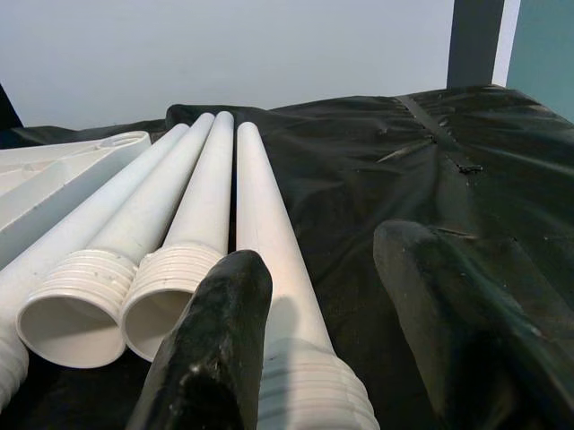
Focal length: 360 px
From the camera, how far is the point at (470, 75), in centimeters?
54.8 centimeters
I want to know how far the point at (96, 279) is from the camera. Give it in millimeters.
141 millimeters
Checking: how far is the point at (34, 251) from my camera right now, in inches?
7.2 inches
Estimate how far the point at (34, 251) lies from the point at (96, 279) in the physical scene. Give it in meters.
0.070 meters
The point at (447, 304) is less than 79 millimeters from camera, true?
yes
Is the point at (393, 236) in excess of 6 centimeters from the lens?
yes
